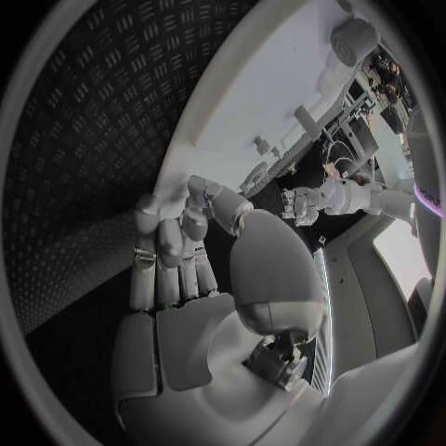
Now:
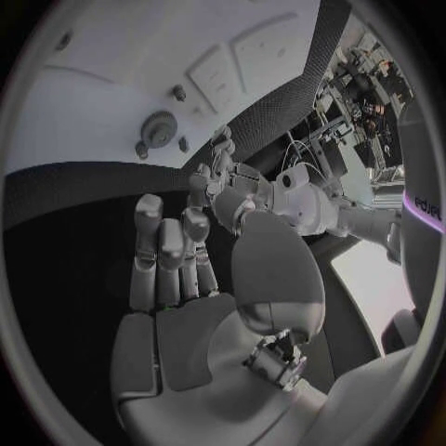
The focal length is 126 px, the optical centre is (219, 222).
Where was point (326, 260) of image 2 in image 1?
[368, 240]
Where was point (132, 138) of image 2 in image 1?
[239, 182]
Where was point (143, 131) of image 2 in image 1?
[250, 177]
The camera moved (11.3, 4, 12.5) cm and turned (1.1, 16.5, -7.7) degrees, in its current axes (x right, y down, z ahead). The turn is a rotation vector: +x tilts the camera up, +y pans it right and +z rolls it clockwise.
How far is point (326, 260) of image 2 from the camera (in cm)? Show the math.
Same point in image 1: (368, 240)
Lens distortion: too large to triangulate
Estimated depth ≈ 212.4 cm
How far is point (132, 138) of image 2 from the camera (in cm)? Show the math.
Same point in image 1: (239, 182)
Lens distortion: too large to triangulate
Estimated depth ≈ 15.3 cm
